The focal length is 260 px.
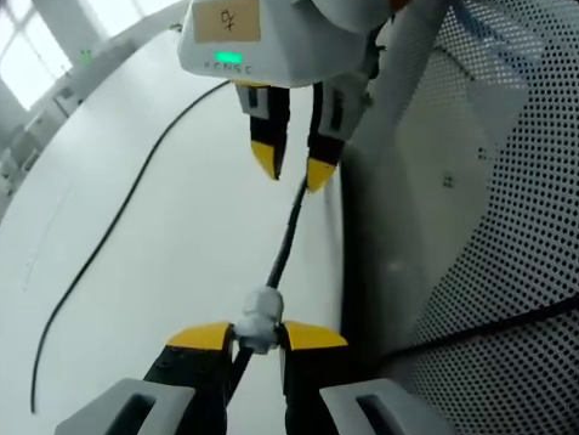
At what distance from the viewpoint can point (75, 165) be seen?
0.47m

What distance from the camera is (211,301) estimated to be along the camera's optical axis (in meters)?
0.22

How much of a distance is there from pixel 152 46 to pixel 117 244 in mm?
1398

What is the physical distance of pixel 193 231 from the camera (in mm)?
272

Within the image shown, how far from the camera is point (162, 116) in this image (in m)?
0.46

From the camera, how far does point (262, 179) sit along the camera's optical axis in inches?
11.46

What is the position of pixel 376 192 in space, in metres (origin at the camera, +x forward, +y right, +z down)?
(0.245, 0.088, -0.024)

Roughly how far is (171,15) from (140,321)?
2.43 metres

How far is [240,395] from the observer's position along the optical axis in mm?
170

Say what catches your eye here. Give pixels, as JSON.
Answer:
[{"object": "small white cable gland", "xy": [260, 318]}]

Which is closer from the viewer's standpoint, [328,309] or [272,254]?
[328,309]

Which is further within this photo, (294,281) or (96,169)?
(96,169)

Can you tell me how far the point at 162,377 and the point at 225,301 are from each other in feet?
0.53

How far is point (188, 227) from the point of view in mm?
276

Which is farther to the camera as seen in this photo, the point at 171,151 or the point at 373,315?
the point at 171,151

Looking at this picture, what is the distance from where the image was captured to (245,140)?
0.34 metres

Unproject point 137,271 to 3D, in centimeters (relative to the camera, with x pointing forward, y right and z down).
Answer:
(25.7, -17.4, 6.5)

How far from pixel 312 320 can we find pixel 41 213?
2.145 feet
